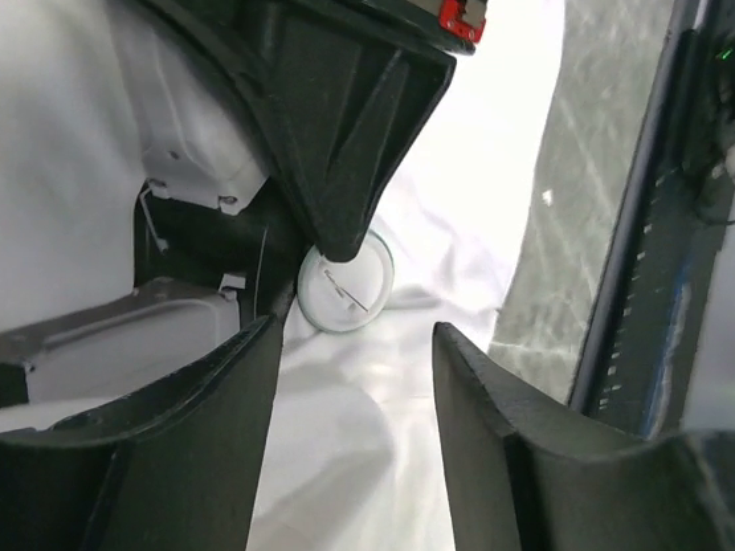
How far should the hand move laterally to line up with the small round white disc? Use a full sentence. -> Compared with the fingertips, the small round white disc sits off to the side by 7 millimeters left.
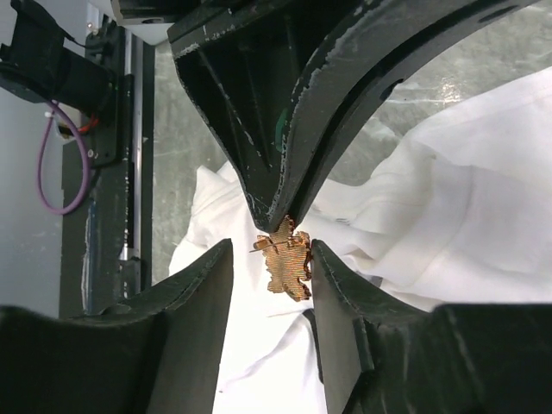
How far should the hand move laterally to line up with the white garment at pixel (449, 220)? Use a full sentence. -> Compared with the fingertips, the white garment at pixel (449, 220) sits off to the side by 102 millimeters right.
